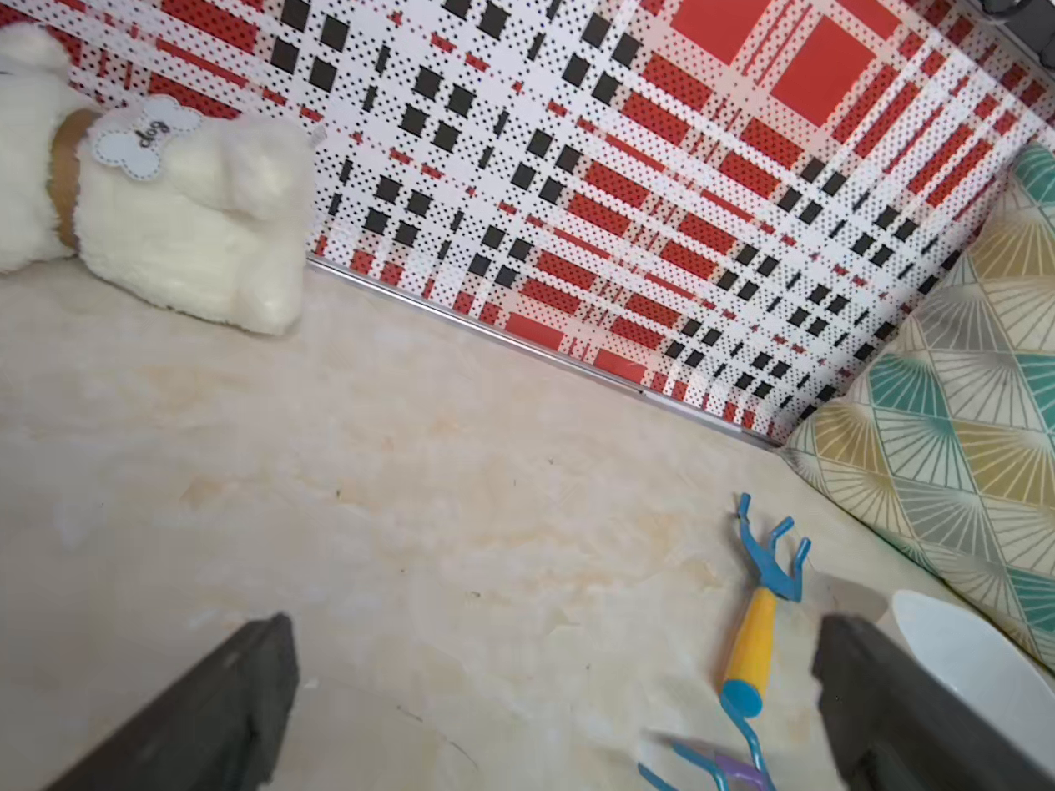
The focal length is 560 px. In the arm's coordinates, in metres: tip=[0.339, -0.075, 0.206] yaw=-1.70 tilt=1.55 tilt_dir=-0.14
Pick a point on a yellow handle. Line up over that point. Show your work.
Yellow handle: at (745, 681)
Spot straight below the gripper: below the image
Offset right in the image ≈ 0.232 m
Offset up in the image ≈ 0.154 m
Image right, in the arm's axes = (cos(yaw), sin(yaw)) = (cos(-1.70), sin(-1.70)) = (-0.129, -0.992)
Image up, in the arm's axes = (-sin(yaw), cos(yaw)) = (0.992, -0.129)
Move = offset right × image right + offset up × image up = 0.232 × (-0.129, -0.992) + 0.154 × (0.992, -0.129) = (0.123, -0.250) m
Target = tip + move = (0.339, -0.075) + (0.123, -0.250) = (0.462, -0.325) m
Distance to move = √(0.123² + (-0.250)²) = 0.279 m
Already lined up (within 0.02 m)? 0.279 ≥ 0.02, so no
